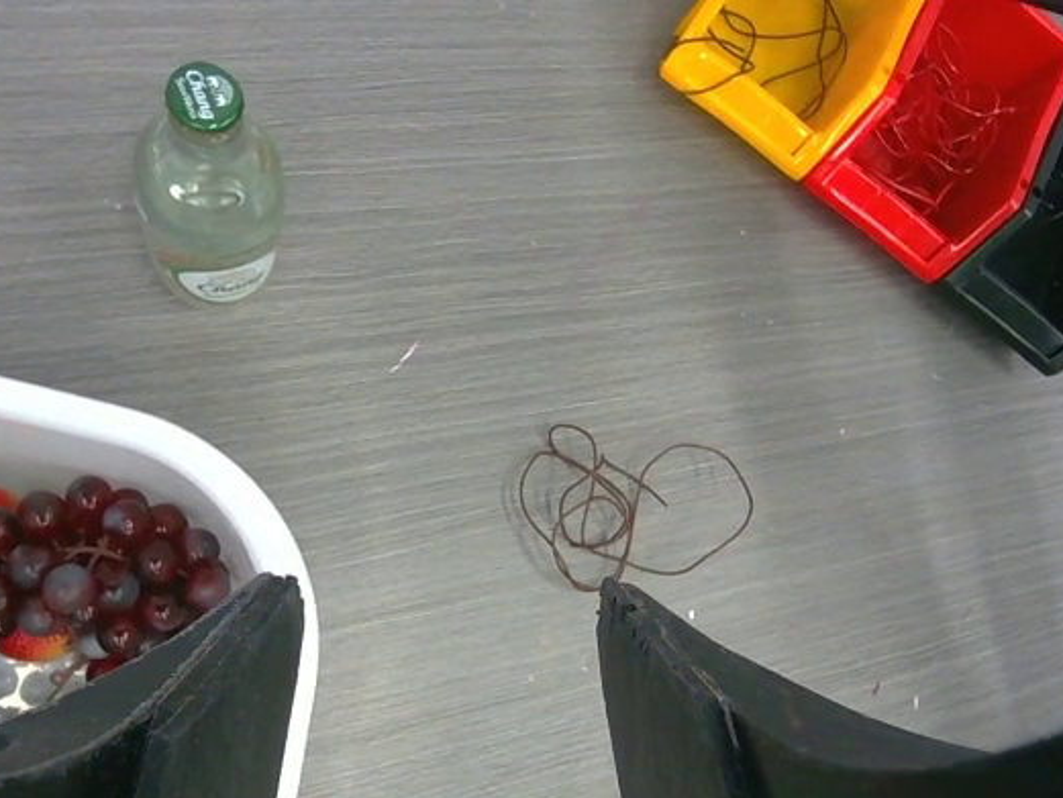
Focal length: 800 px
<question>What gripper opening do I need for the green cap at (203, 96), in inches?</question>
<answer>1.0 in</answer>
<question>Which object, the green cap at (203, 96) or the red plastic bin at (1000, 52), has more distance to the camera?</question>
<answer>The red plastic bin</answer>
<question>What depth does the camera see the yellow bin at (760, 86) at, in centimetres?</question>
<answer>50.2 cm</answer>
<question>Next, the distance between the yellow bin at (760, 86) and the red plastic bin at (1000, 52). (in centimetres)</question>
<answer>20.4 cm</answer>
